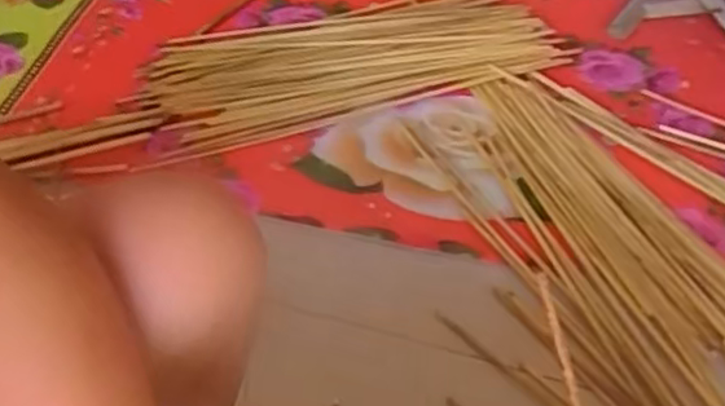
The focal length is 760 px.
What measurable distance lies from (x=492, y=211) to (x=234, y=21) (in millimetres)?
537

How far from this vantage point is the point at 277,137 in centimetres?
108.4

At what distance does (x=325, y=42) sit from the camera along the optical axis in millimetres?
1196

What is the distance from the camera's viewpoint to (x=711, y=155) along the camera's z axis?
3.594ft

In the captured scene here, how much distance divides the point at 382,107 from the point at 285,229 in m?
0.272

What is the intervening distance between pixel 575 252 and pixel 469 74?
34.0 cm

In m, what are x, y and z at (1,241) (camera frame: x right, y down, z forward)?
(-0.149, 0.016, 0.308)

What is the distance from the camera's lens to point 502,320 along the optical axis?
36.21 inches

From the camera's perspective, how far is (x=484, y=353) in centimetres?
89.2

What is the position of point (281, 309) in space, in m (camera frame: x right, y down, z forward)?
(-0.095, 0.124, 0.891)

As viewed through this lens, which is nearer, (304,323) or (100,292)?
(100,292)

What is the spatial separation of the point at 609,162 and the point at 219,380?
76.6cm

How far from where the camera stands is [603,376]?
87.5cm

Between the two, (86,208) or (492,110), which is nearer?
(86,208)

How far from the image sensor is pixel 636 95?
117.4cm

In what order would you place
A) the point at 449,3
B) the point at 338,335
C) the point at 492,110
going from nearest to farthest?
1. the point at 338,335
2. the point at 492,110
3. the point at 449,3

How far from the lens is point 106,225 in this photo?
14.48 inches

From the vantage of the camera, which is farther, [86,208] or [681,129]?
[681,129]

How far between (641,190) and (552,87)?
220mm

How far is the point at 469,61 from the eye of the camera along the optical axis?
1187 mm

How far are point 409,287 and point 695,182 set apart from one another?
0.419 metres

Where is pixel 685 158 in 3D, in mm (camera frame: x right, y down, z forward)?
(440, -62, 1080)

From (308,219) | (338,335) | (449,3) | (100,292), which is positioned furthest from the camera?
(449,3)
